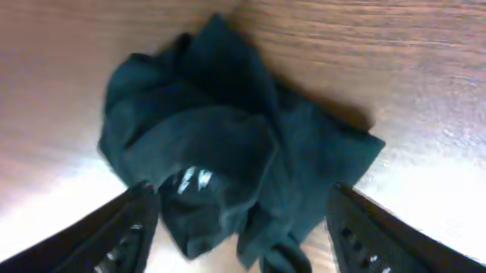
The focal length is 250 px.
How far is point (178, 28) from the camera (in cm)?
20.2
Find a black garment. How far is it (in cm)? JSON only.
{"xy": [205, 118], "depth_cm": 15.3}
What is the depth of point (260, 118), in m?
0.161
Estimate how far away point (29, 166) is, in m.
0.338
